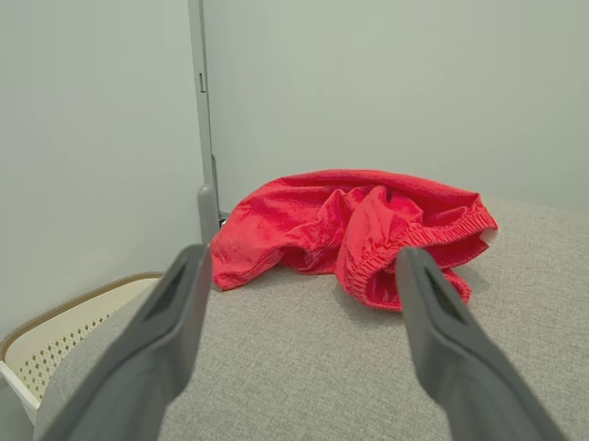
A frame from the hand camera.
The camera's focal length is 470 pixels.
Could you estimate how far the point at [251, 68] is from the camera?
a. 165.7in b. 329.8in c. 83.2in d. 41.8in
d.
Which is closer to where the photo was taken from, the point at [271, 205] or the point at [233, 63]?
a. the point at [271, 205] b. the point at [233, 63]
a.
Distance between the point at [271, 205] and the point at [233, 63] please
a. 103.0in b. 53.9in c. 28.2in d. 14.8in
c.
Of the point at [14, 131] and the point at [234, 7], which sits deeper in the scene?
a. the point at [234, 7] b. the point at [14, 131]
a.
